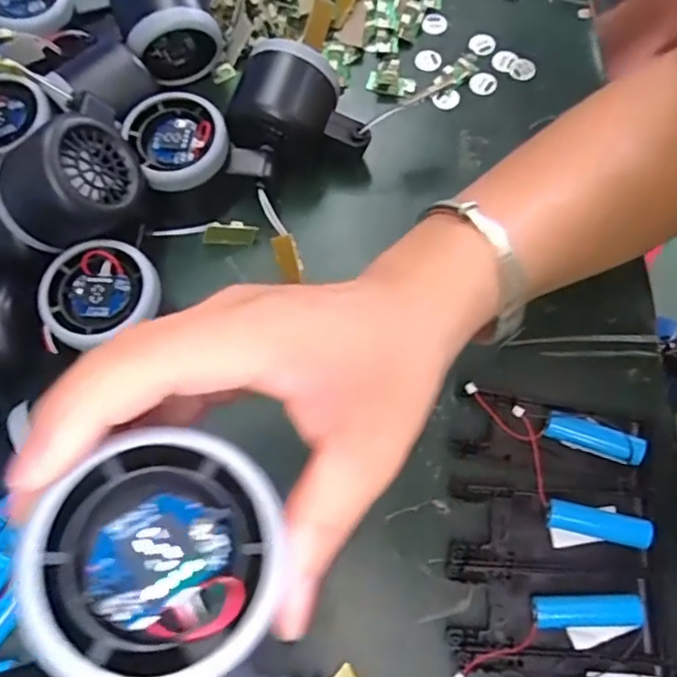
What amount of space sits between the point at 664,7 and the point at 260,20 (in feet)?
0.995

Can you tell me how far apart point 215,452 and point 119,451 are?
0.072 ft

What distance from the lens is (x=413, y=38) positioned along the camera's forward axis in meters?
0.421

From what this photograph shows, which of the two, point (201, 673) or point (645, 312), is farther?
point (645, 312)

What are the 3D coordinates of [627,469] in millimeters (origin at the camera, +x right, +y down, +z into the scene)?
(151, 68, 322)

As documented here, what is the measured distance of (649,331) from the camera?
353mm

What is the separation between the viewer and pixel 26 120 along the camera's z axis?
0.350 m

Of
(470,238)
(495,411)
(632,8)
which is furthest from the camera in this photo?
(632,8)

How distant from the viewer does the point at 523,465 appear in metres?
0.330

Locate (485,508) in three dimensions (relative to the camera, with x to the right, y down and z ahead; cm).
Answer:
(7.7, 8.9, 32.1)

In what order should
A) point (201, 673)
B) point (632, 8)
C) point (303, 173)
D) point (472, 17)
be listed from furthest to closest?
point (632, 8) → point (472, 17) → point (303, 173) → point (201, 673)

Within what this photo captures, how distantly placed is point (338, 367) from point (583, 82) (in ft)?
1.114

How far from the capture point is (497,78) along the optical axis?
410 mm

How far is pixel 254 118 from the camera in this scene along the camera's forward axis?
34.7 cm

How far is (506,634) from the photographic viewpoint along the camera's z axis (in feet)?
0.992

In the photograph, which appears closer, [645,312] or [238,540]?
[238,540]

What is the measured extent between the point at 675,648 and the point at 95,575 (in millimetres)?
298

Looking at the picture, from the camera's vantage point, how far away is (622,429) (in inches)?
12.92

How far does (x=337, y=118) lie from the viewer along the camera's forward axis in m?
0.370

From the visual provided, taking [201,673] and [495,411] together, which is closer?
[201,673]

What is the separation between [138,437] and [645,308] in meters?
0.313

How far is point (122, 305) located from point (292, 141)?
0.451 feet

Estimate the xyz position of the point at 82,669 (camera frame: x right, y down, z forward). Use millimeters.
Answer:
(-51, 66, 124)
